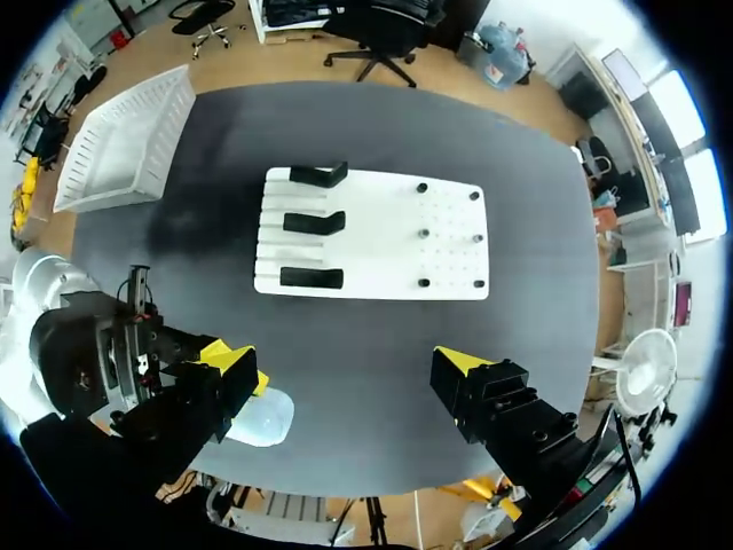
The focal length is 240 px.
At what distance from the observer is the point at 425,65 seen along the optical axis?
1.195 m

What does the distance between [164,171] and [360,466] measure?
1.740ft

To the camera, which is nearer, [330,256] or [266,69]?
[330,256]

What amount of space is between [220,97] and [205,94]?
4.6cm

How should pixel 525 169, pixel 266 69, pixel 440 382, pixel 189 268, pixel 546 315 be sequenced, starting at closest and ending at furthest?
1. pixel 440 382
2. pixel 189 268
3. pixel 546 315
4. pixel 525 169
5. pixel 266 69

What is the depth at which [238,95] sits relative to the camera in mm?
303

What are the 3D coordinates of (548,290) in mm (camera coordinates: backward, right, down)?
(-307, 325, 39)

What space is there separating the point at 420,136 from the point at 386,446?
0.448 m

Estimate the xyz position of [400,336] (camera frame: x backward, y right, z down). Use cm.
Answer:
(-28.3, 5.8, 8.4)

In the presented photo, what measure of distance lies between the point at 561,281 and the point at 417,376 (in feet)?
1.022

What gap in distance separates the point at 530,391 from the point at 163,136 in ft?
1.497

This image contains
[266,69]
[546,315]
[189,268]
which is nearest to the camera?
[189,268]

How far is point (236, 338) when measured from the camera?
0.883 ft

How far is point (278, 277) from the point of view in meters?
0.273

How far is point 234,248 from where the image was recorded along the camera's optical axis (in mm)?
279

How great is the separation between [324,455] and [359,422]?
77 millimetres

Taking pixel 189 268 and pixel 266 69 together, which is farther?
pixel 266 69

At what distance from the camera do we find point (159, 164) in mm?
251

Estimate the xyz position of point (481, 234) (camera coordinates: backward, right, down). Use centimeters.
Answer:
(-29.7, 17.6, -4.5)

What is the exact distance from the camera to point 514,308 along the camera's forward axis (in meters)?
0.298

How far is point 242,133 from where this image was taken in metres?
0.295

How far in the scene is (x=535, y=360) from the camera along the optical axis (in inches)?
11.60

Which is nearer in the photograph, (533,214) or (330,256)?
(330,256)
